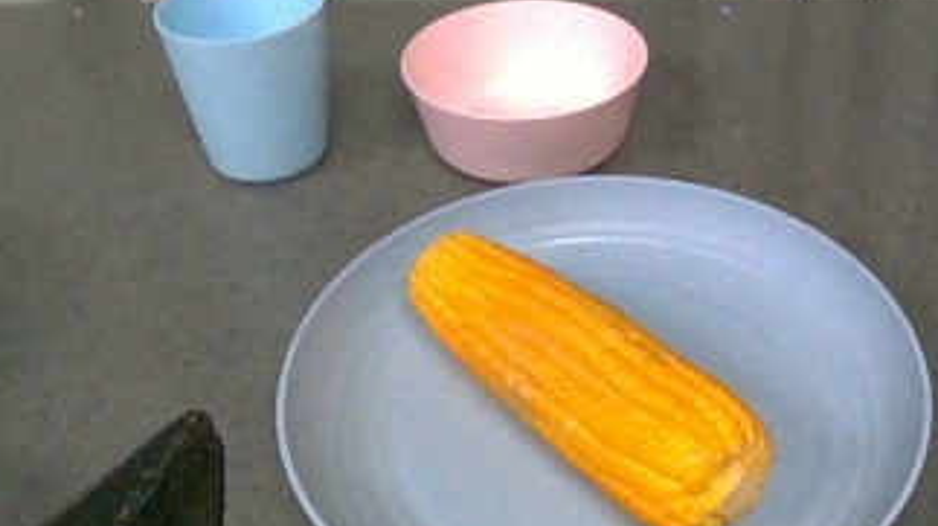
How far sideways must you move the gripper to be aligned with the plate at (x=399, y=457)?
Answer:
The TCP must translate sideways to align with the plate at (x=399, y=457), by 3.0 in left.
how far left-right is the cup at (x=245, y=71) relative to the hand
Answer:
The side offset from the fingertips to the cup at (x=245, y=71) works out to 6.5 in left.
How far off is the plate at (x=399, y=457) from whoever took this picture?
Answer:
The distance from the camera to the plate at (x=399, y=457) is 15.4 in.
How far must the end effector move forward until its tips are level with the cup at (x=245, y=71)?
Answer:
The forward offset of the cup at (x=245, y=71) from the gripper's fingertips along the gripper's pointing direction is 15.1 in.
How should the TCP move vertically in its camera image, up or down, to point straight at the plate at (x=399, y=457)?
Answer:
The gripper, to aim squarely at the plate at (x=399, y=457), must move in the image down.
